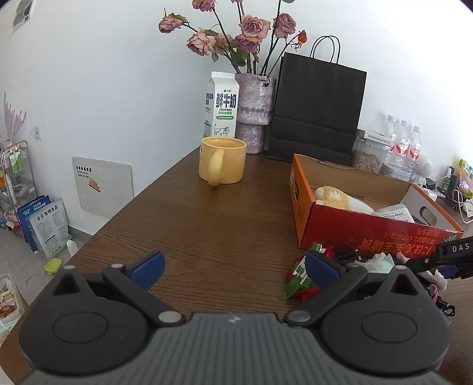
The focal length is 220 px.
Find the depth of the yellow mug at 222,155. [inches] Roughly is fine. 16 in
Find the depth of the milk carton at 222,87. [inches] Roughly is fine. 21 in
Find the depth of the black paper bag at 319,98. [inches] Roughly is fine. 22 in
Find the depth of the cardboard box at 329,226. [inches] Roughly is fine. 10 in
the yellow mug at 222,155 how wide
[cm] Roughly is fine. 9 cm
